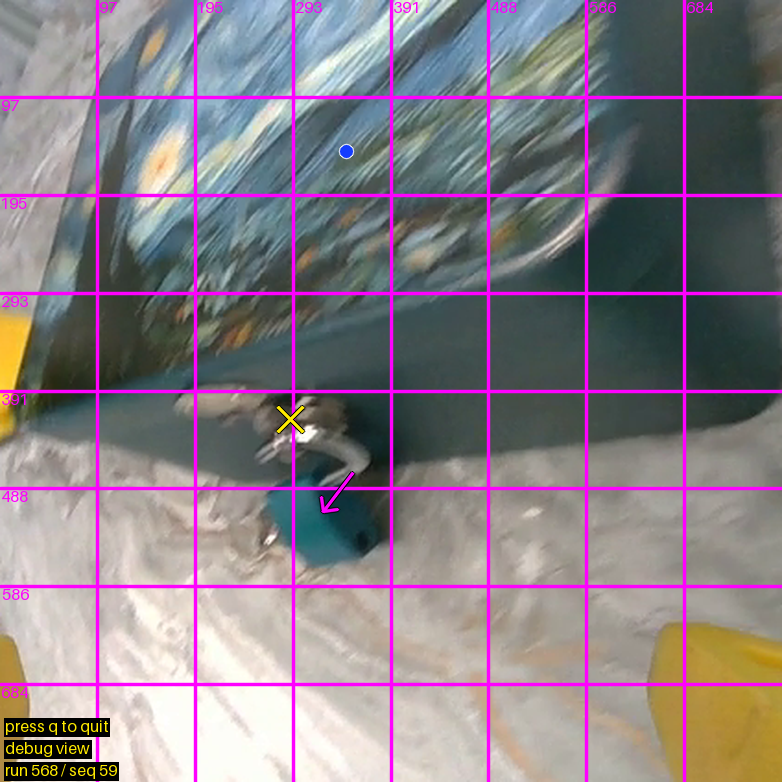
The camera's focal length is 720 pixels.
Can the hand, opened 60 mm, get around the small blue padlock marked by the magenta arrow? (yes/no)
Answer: yes
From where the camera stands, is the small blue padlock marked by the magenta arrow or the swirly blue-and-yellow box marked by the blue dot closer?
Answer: the swirly blue-and-yellow box
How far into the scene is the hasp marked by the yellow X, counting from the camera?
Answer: around 147 mm
